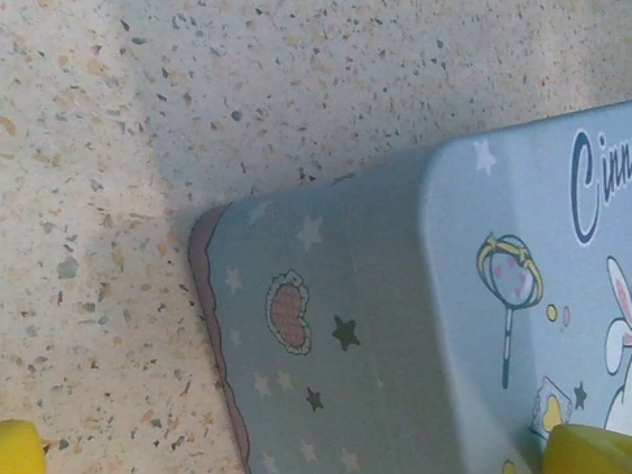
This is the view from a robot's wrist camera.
1. fingertips to the pale blue cartoon-printed box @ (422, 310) under 1 cm?
no
